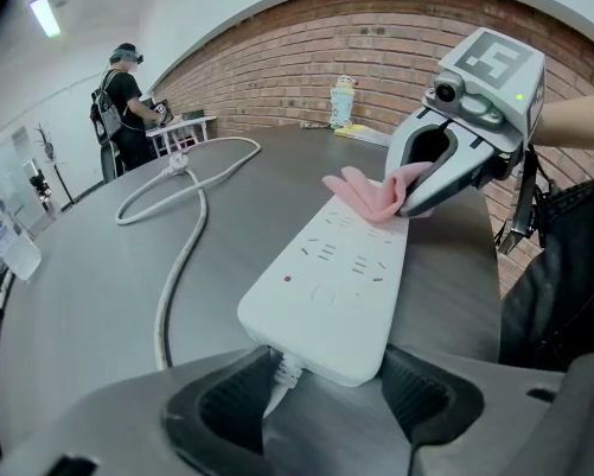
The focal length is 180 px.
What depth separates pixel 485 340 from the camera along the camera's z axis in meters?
0.08

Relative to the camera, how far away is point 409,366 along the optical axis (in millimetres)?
51

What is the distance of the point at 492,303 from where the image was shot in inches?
4.16

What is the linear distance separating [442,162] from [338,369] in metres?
0.18

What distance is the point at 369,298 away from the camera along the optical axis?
98 mm

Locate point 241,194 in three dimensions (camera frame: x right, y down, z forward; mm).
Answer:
(-82, -65, 264)

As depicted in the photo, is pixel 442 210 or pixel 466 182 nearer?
pixel 466 182

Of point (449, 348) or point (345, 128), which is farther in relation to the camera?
point (345, 128)

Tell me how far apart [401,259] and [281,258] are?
0.09 metres

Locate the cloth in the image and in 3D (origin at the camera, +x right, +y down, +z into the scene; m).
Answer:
[366,192], at (0.066, -0.045, 0.162)

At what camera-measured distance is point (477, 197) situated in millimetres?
276

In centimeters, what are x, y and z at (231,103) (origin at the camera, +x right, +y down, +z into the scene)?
(-56.3, -110.5, 131.7)

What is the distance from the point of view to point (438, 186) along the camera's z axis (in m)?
0.12

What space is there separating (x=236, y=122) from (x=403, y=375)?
1.78 m

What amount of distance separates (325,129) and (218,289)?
0.75 metres

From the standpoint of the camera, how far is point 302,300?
9.9 centimetres

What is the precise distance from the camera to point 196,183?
11.55 inches

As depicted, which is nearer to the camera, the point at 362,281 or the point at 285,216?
the point at 362,281
